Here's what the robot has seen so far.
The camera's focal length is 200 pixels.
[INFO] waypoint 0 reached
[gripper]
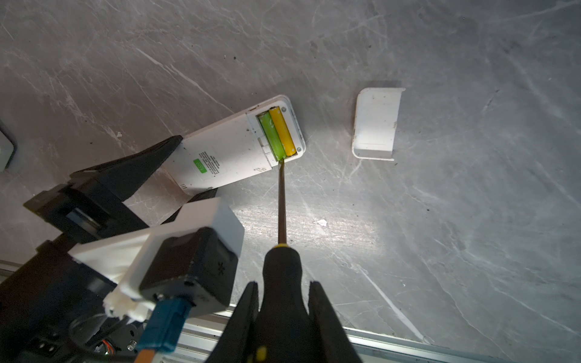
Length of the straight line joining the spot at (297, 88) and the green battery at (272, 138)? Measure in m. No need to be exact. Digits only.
0.05

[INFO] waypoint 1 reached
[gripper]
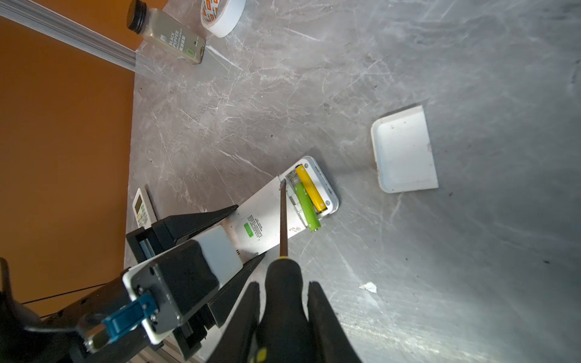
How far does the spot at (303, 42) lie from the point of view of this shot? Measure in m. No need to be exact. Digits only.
0.23

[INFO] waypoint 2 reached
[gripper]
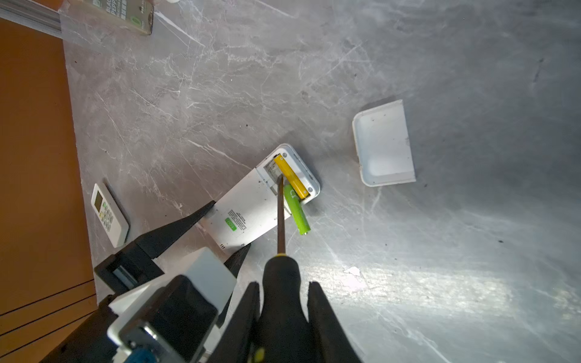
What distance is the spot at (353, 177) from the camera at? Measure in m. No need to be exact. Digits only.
0.17

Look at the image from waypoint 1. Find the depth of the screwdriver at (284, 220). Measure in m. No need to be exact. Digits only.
0.14

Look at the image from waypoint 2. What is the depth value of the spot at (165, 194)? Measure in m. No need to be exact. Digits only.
0.32

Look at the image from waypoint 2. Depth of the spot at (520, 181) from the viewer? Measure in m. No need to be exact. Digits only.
0.12

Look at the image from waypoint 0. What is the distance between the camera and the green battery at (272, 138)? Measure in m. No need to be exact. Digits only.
0.18

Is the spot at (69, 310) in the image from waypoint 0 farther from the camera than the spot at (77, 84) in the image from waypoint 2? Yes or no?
no

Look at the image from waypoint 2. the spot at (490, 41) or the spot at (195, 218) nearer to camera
spot at (490, 41)

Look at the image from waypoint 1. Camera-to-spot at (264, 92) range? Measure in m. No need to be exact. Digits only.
0.26

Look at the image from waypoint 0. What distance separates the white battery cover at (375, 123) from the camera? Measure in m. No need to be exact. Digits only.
0.18

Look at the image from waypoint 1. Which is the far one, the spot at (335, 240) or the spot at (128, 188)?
spot at (128, 188)

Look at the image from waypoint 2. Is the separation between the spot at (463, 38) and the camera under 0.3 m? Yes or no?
yes

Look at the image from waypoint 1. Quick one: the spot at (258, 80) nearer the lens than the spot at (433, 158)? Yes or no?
no

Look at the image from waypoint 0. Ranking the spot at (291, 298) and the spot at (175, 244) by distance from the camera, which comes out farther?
spot at (175, 244)

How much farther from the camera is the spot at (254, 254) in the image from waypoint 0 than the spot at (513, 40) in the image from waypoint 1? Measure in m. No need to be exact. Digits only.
0.11

